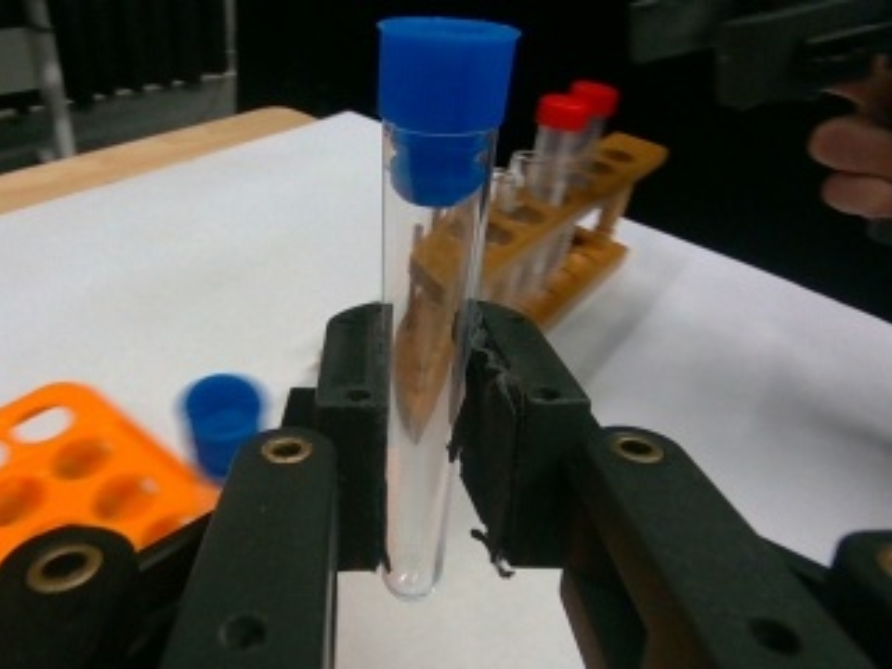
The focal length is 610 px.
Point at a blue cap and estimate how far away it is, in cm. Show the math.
Position in the image: (221, 402)
Opposite edges: (190, 426), (257, 426)
Span in pixels = 257 − 190 = 67 px
Actual span ≈ 1.2 cm
Distance = focal length × actual span ÷ span in pixels = 610 × 1.2 ÷ 67 = 10.9 cm
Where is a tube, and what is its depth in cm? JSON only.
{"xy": [444, 54], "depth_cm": 5.6}
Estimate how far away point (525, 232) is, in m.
0.267
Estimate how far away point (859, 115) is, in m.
0.239
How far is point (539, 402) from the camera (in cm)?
7.4
